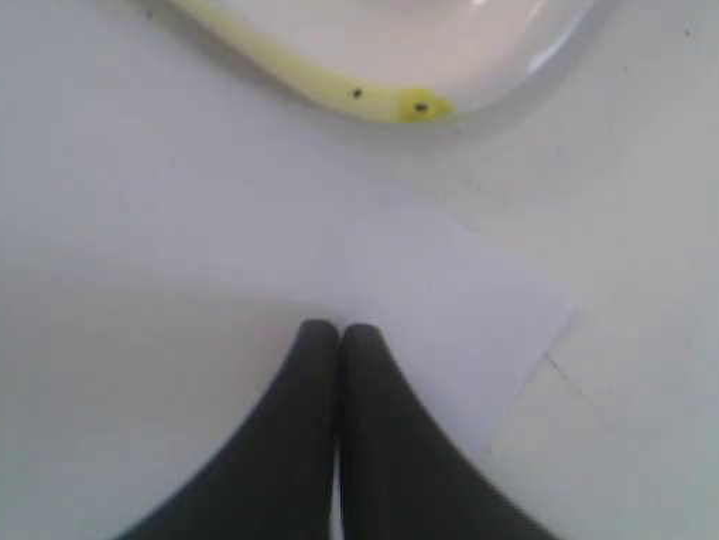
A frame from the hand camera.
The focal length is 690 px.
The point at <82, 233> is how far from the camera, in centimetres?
12.8 cm.
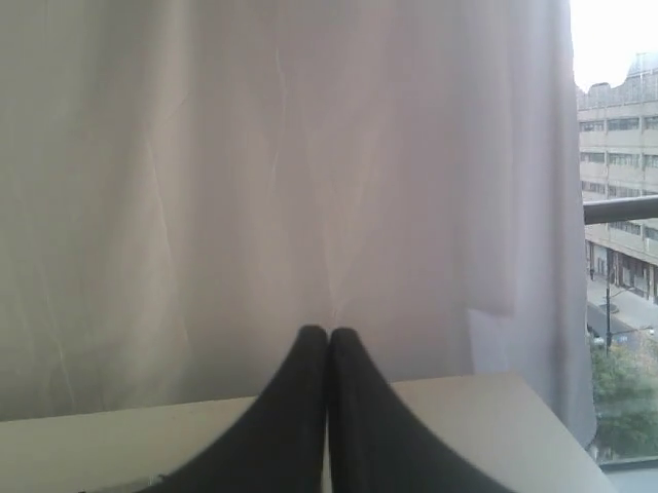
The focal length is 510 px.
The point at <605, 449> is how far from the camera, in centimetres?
156.0 cm.
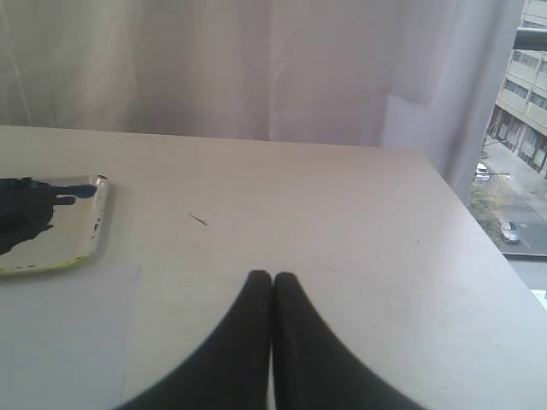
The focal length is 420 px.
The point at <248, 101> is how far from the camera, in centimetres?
77.1 cm.
